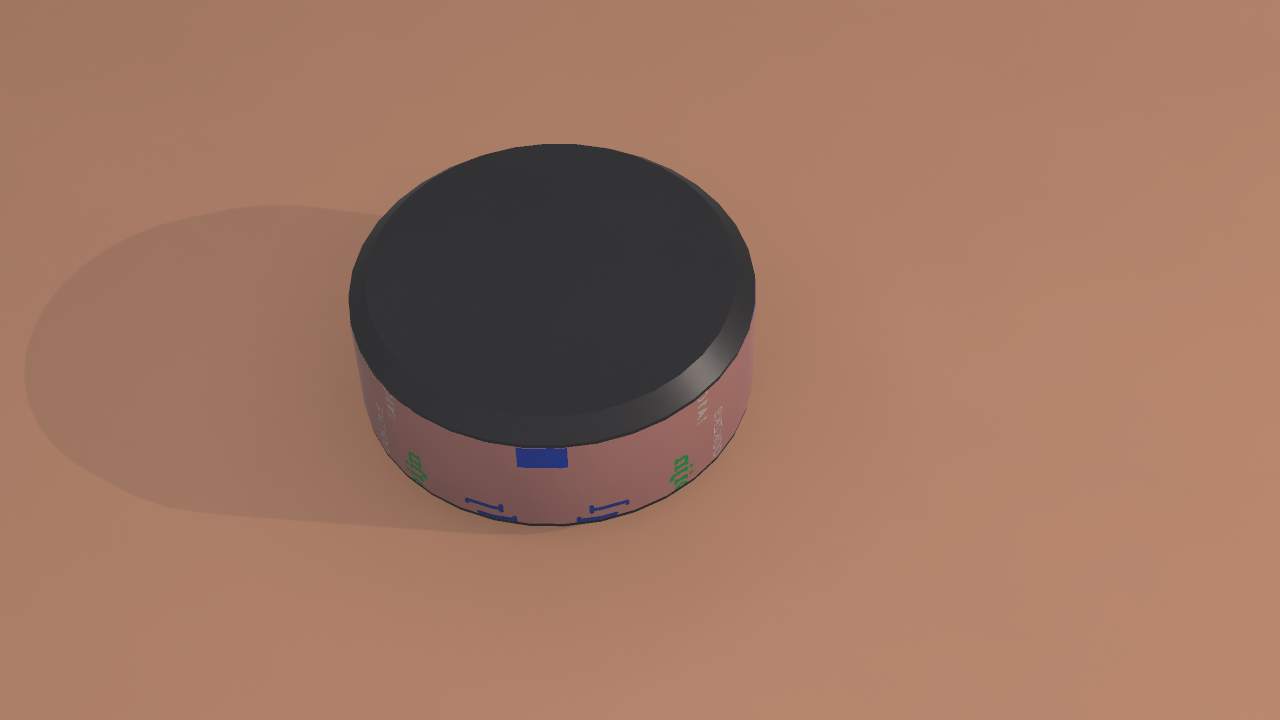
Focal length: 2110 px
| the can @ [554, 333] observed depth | 43 cm |
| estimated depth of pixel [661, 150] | 51 cm |
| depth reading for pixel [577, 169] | 46 cm |
